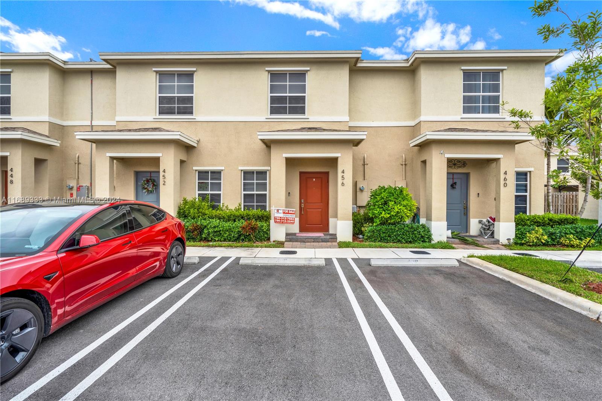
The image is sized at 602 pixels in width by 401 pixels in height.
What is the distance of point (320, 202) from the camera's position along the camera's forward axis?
10.0 metres

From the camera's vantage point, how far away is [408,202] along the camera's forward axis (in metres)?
8.69

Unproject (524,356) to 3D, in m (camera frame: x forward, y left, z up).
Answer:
(2.84, -2.46, -1.72)

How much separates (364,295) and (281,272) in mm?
1954

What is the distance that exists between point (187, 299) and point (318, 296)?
2152 millimetres

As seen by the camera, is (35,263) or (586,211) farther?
(586,211)

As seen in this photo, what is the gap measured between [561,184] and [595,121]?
1.17 m

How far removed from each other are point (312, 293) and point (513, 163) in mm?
8655

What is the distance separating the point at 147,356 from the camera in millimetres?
2729

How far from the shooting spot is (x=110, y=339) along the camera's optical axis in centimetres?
302

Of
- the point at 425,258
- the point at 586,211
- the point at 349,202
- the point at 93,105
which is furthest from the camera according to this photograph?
the point at 586,211

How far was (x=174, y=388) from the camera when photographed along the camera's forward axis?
7.52 feet

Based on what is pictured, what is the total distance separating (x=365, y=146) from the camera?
10.4 m

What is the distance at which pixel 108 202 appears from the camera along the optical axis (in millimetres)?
4121

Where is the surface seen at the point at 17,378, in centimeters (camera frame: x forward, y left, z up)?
(238, 261, -164)

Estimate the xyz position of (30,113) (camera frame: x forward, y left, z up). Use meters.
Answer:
(10.21, 10.73, 3.45)

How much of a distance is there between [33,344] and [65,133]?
11589 millimetres

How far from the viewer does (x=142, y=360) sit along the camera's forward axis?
2.66 metres

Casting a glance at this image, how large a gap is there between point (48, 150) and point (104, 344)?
1123 cm

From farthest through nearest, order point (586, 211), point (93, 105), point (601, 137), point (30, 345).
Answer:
point (586, 211) > point (93, 105) > point (601, 137) > point (30, 345)

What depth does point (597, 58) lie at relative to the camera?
14.0 feet

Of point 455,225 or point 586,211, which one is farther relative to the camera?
point 586,211

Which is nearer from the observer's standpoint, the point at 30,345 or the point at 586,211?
the point at 30,345
